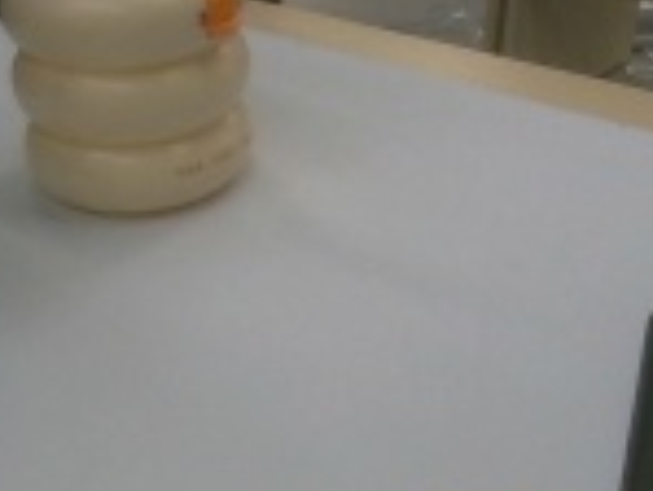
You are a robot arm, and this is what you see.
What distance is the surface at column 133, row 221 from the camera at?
Around 39.9 centimetres.
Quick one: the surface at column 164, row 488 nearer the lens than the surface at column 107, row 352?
Yes.
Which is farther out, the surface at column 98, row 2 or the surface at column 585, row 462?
The surface at column 98, row 2.
